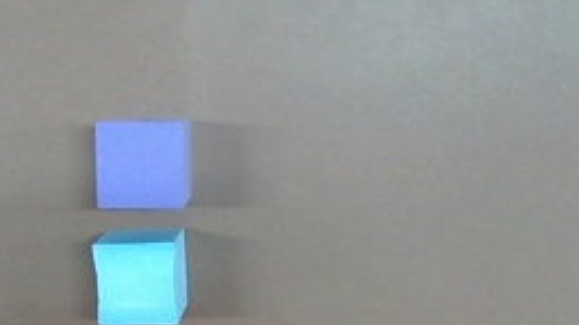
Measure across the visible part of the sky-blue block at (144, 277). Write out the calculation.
Physical size ≈ 6.1 cm
Edges: (99, 279), (185, 276)
Apparent size = √((185 − 99)² + (279 − 276)²) = 86 px
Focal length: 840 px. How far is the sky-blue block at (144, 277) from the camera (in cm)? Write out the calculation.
Distance = focal length × physical size ÷ apparent size = 840 × 6.1 ÷ 86 = 59.6 cm
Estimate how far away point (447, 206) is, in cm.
63.0
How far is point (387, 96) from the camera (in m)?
0.614
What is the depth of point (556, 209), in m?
0.626
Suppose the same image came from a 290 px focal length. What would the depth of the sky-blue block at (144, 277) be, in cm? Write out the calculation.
Distance = focal length × physical size ÷ apparent size = 290 × 6.1 ÷ 86 = 20.6 cm
